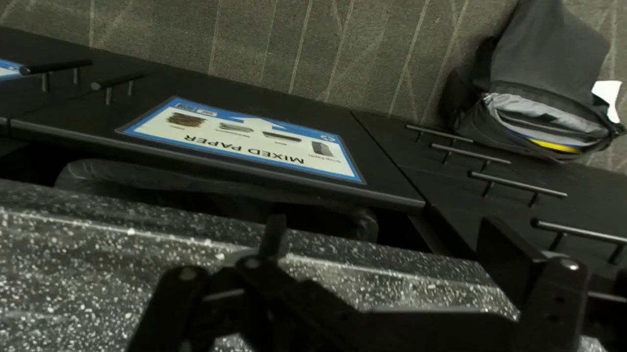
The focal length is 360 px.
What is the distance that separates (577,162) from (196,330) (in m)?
1.406

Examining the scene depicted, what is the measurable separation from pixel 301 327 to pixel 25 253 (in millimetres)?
216

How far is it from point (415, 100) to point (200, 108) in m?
0.713

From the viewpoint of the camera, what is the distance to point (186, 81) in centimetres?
77.1

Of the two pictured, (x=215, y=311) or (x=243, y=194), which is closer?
(x=215, y=311)

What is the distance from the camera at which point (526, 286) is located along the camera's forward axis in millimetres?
126

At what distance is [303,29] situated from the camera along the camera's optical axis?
98.3cm

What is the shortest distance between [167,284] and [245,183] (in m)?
0.305

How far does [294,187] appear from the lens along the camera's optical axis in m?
0.403

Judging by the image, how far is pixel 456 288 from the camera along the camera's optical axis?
0.825 feet

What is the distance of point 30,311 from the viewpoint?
232mm

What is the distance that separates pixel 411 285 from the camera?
0.812ft

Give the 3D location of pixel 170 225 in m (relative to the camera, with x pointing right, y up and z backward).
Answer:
(-0.092, -0.030, -0.229)

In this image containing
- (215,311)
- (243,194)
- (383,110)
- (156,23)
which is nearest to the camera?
(215,311)

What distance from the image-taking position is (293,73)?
102.5 centimetres

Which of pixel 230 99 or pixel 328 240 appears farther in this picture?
pixel 230 99

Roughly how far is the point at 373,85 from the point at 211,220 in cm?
90.4

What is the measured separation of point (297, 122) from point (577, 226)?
17.89 inches

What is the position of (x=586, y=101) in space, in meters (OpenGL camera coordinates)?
(0.768, 0.216, -1.016)

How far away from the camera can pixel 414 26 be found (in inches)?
39.67

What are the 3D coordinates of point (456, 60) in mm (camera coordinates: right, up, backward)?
(414, 346, -1052)

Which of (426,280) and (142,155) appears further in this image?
(142,155)

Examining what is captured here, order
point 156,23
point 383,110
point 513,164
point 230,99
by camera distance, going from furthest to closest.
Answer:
point 383,110 → point 156,23 → point 513,164 → point 230,99
